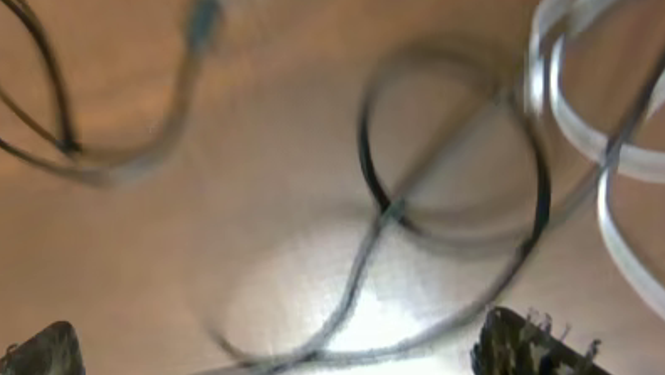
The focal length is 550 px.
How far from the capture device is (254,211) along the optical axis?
0.29m

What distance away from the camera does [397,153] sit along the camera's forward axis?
0.27m

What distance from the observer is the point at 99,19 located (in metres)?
0.28

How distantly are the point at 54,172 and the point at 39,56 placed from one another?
0.227 feet

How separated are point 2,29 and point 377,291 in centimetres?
26.3

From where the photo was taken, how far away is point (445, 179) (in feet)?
0.87

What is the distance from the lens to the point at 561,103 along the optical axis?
246 millimetres

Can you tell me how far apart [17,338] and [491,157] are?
0.32 m

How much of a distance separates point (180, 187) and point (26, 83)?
116 millimetres

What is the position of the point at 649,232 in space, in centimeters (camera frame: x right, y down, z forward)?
(13.4, 1.9, 25.1)

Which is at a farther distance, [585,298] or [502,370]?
[585,298]

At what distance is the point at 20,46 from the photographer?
0.980ft

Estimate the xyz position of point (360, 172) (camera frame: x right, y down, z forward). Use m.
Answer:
(0.013, -0.008, 0.272)

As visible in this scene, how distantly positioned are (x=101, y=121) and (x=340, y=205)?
0.473 feet

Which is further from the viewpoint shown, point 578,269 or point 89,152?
point 89,152

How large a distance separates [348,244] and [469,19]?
0.396ft

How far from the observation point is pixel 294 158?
277 millimetres

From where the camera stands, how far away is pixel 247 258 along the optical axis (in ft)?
0.97

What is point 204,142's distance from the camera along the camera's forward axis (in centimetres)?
28.7

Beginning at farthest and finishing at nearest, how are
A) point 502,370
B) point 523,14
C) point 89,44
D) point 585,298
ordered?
point 89,44 → point 585,298 → point 523,14 → point 502,370

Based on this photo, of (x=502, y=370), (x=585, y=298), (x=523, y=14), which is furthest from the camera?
(x=585, y=298)

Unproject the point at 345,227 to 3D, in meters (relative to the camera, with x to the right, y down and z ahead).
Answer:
(0.005, 0.020, 0.280)

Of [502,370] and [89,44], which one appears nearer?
[502,370]
